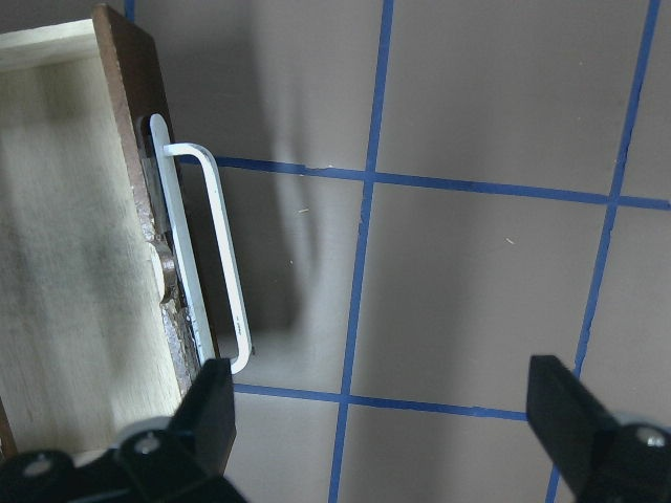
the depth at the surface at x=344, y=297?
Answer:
Depth: 50.0 centimetres.
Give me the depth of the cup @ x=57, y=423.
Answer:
I'd need a view that shows the cup, and this one doesn't.
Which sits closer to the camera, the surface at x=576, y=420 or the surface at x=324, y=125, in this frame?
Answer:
The surface at x=576, y=420, I think.
